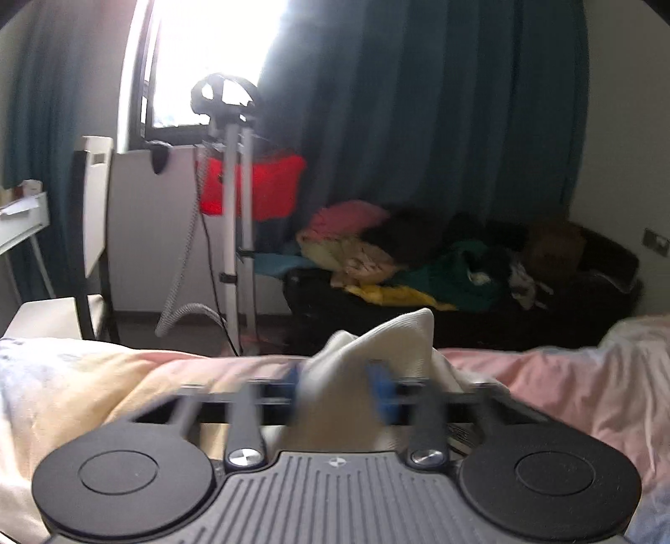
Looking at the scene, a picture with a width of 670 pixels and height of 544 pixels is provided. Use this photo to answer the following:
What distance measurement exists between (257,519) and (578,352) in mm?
555

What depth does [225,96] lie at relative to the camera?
71.0 centimetres

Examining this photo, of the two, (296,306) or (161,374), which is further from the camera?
(296,306)

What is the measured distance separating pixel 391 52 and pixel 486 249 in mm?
909

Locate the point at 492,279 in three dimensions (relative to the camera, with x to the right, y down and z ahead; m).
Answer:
(0.500, -0.035, 0.934)

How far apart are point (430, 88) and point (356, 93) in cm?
33.3

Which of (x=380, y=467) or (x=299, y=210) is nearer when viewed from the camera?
(x=380, y=467)

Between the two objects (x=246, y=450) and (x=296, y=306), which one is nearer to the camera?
(x=246, y=450)

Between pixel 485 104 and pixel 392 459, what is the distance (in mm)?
1595

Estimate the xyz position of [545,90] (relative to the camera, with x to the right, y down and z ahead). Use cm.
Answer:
(112.2, -108.6, 115.5)

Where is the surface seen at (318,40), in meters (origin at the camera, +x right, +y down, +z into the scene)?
(-0.082, -1.007, 0.963)

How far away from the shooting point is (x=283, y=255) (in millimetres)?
1085

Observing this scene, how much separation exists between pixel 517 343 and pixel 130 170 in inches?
65.52

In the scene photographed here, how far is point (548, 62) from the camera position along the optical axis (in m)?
1.074

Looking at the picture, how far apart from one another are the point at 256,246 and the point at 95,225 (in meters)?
0.638

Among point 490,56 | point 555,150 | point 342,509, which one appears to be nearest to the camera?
point 342,509

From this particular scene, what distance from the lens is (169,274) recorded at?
4.267 ft

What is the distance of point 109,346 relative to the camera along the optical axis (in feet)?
0.980

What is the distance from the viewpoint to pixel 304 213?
4.069ft

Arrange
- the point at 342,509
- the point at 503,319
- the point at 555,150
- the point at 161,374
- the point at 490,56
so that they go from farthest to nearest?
the point at 555,150, the point at 490,56, the point at 503,319, the point at 161,374, the point at 342,509

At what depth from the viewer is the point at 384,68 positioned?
105.5 centimetres

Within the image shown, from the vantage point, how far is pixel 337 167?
48.08 inches

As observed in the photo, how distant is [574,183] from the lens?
1412mm
